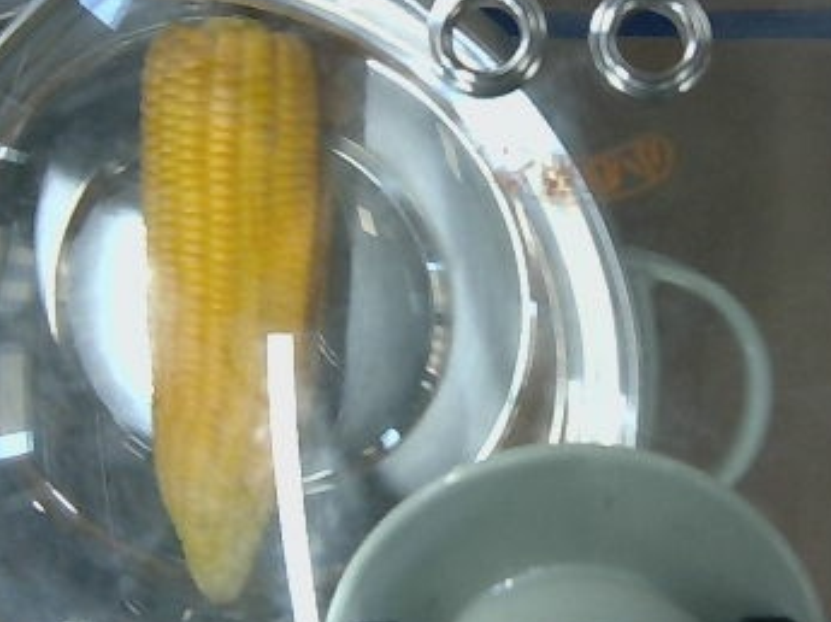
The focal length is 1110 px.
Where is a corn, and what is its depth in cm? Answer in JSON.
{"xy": [230, 87], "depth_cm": 29.0}
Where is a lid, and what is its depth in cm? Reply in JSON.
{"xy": [439, 100], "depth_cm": 28.8}
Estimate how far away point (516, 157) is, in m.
0.287
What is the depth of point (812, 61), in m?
0.365
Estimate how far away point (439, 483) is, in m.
0.157
